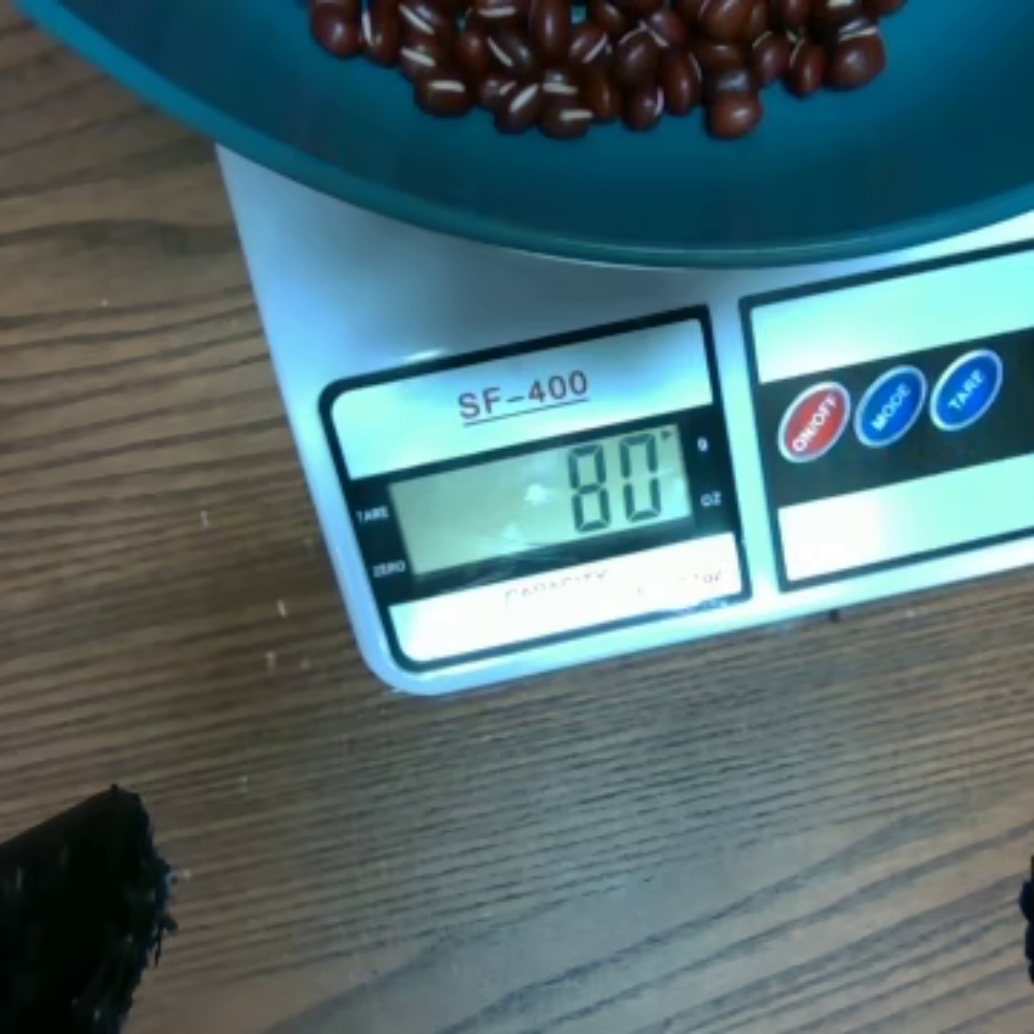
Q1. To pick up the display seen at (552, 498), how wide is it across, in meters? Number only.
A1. 0.018

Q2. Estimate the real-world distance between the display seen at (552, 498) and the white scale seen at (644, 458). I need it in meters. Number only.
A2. 0.018

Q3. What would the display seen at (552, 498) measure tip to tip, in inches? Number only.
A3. 2.1

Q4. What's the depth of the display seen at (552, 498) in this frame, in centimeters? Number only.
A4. 17.0

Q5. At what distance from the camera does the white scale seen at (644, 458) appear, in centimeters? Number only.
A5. 17.0

